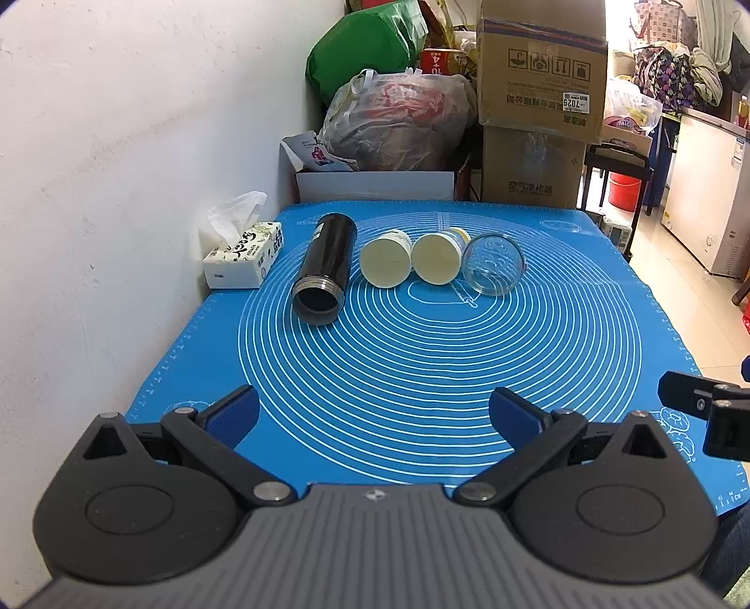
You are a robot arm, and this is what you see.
### What is the depth value of the tissue box @ (240,267)? Answer in mm. Return JSON.
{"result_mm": 476}

### Camera distance of the black tumbler? Answer in mm. Return JSON.
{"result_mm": 396}

### Distance of the white paper cup @ (386,256) from the lens? Answer in mm. Return JSON.
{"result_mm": 454}

### Test: the black tumbler width greater than 30 mm? Return JSON.
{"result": true}

